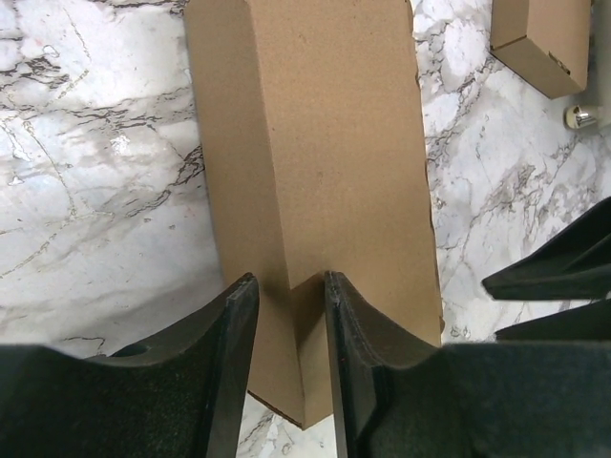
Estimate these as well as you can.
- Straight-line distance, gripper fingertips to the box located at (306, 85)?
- About 75 millimetres.
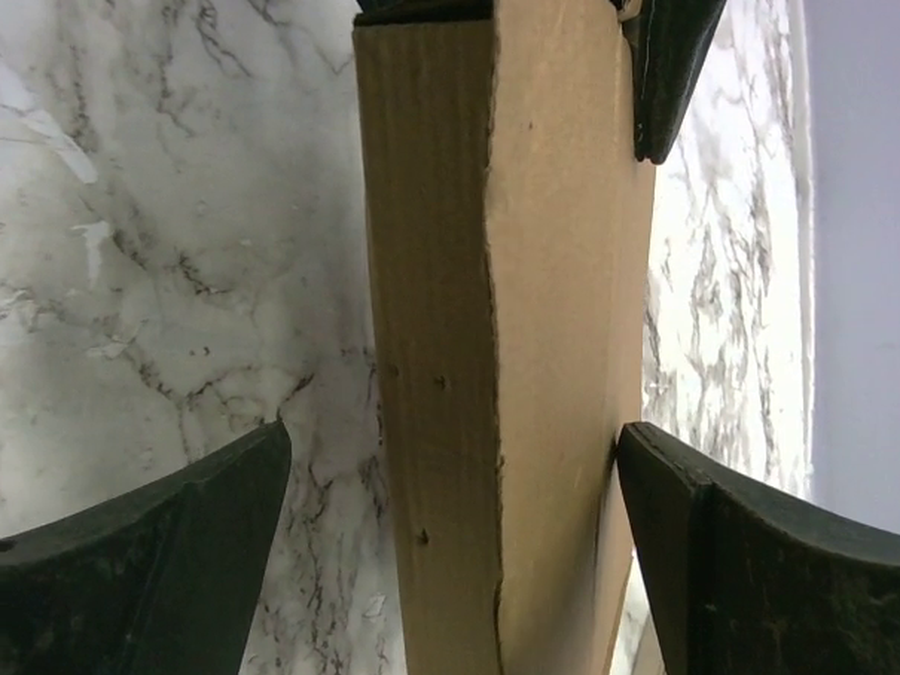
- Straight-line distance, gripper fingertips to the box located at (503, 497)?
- About 61 millimetres.
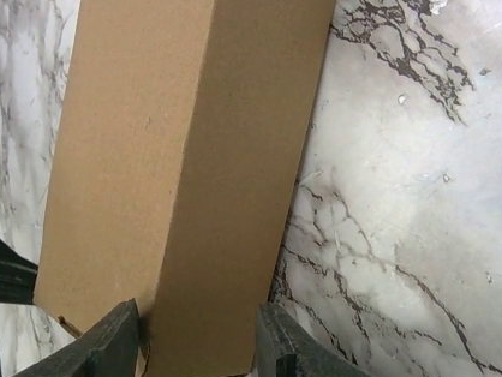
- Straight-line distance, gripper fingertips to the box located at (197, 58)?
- About 75 millimetres.
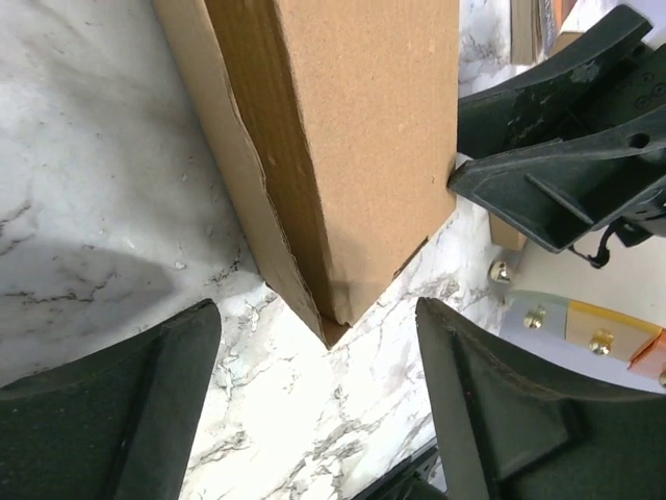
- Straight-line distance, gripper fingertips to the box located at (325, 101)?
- About 72 millimetres.
